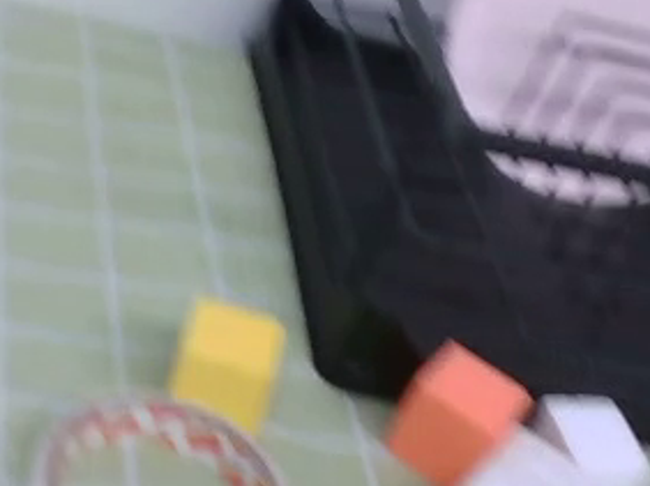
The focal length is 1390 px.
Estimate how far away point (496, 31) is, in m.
0.698
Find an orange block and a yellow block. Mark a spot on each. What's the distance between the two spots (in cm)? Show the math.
Orange block: pixel (464, 406), depth ≈ 52.1 cm
Yellow block: pixel (229, 355), depth ≈ 50.2 cm
Gap in the image plane ≈ 9.1 cm
Depth gap = 52.1 - 50.2 = 1.9 cm
Distance = sqrt(gap in the image plane^2 + depth gap^2) = sqrt(9.1^2 + 1.9^2) = 9.3 cm
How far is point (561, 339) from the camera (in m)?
0.596
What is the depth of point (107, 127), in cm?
67.7
